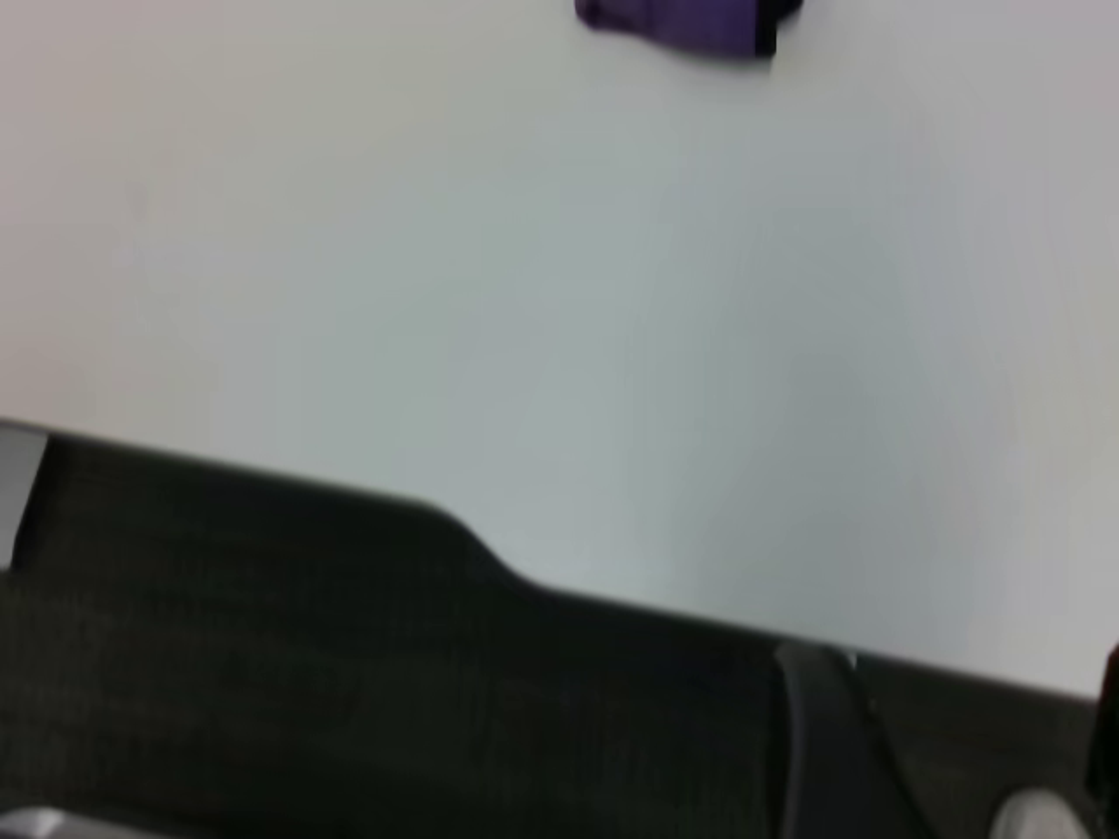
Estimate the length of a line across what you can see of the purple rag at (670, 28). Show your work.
Actual span ≈ 8.5 cm
Edges: (597, 28), (775, 28)
Span in pixels = 775 - 597 = 178 px
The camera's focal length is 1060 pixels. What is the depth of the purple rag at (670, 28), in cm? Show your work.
Distance = focal length × actual span / span in pixels = 1060 × 8.5 / 178 = 50.6 cm
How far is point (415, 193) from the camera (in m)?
0.501
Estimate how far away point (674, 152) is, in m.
0.503
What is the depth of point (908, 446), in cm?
46.4
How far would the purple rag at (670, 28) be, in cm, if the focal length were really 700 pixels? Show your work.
Distance = focal length × actual span / span in pixels = 700 × 8.5 / 178 = 33.4 cm
